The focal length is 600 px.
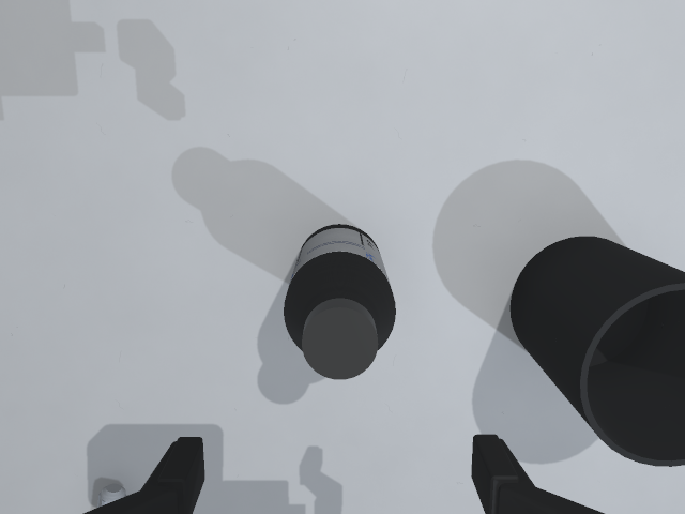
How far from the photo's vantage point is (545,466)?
400mm

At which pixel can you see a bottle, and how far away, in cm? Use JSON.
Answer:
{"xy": [339, 302], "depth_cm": 24.1}

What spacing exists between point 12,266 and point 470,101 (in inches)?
11.50

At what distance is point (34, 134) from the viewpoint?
352 millimetres

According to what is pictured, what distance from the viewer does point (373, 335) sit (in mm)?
237

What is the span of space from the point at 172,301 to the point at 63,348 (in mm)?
77

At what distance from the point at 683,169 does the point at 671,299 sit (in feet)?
0.260

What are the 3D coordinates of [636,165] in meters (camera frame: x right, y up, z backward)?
(0.174, 0.054, -0.358)

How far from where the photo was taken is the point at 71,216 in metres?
0.363

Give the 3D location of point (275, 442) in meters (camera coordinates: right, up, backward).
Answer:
(-0.044, -0.121, -0.395)

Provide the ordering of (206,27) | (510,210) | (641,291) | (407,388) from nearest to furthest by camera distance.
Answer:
(641,291), (206,27), (510,210), (407,388)

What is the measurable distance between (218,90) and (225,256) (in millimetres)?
98

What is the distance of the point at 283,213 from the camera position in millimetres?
363

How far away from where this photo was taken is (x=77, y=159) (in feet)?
1.166

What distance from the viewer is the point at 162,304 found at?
37.5 cm

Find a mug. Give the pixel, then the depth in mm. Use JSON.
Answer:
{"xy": [629, 353], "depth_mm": 371}

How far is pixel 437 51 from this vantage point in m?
0.344

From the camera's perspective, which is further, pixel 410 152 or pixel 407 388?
pixel 407 388

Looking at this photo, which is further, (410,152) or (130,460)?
(130,460)
